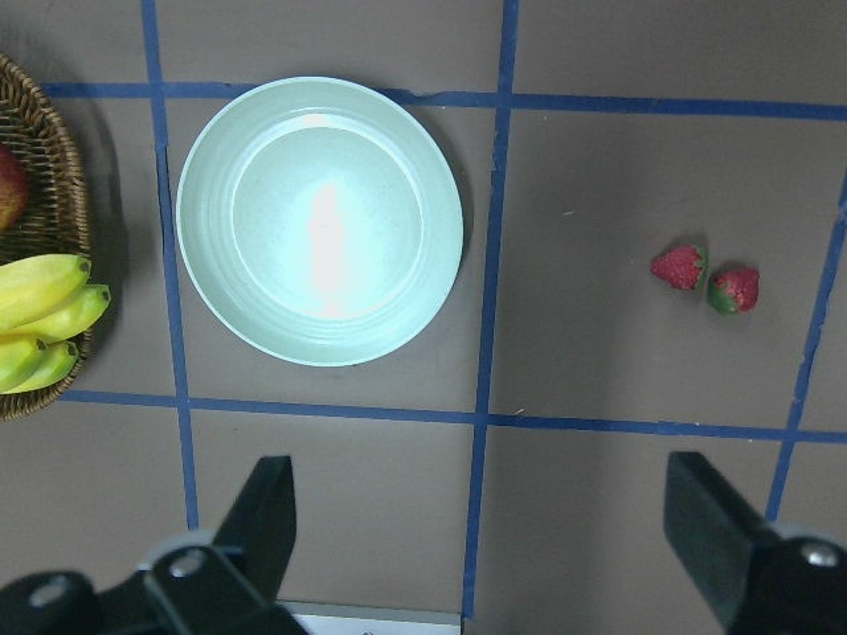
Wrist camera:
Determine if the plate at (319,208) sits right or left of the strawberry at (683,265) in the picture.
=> left
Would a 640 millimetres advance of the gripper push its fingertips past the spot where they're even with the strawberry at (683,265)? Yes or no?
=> yes
